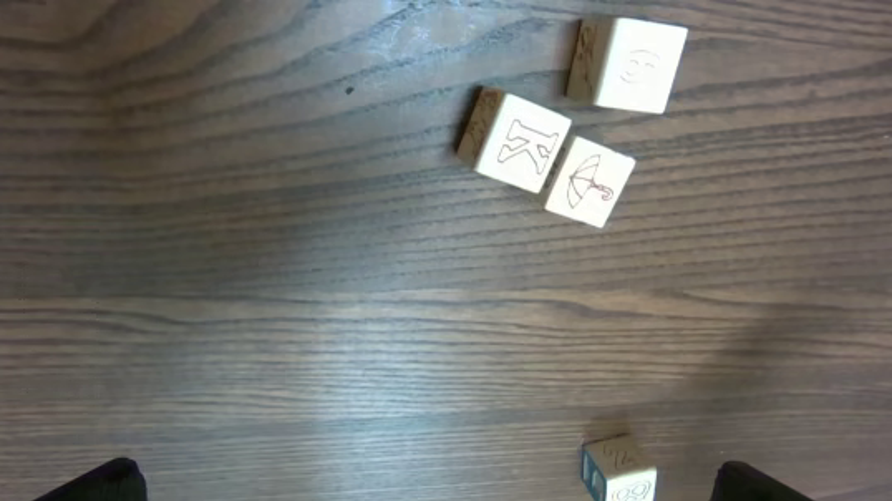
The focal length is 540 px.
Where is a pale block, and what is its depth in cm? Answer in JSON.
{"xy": [514, 131], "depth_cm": 19.8}
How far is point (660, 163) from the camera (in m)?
0.25
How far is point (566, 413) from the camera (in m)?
0.31
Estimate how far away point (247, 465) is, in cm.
27.8
